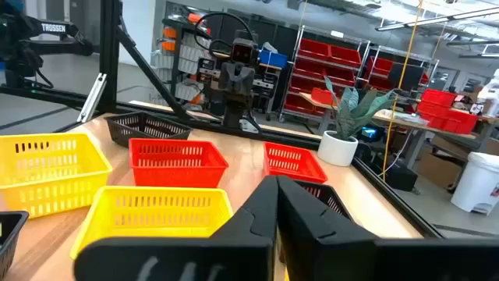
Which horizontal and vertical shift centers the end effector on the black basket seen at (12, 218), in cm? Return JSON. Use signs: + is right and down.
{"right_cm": -22.8, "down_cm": 9.1}
